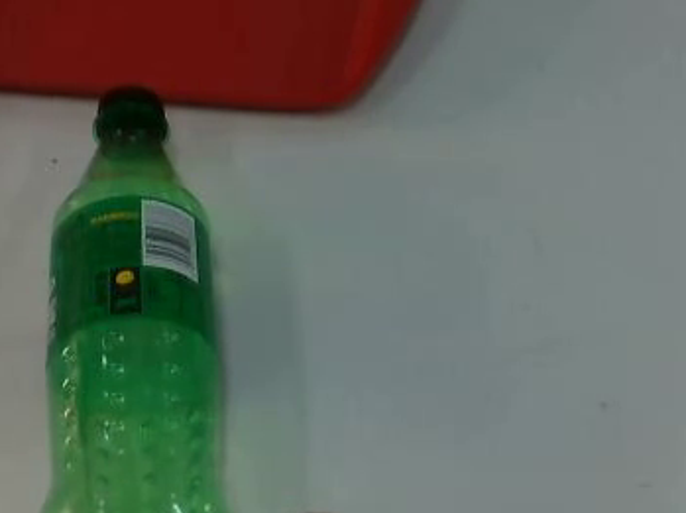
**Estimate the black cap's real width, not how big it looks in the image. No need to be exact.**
Approx. 27 mm.

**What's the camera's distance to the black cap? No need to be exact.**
Approx. 515 mm.

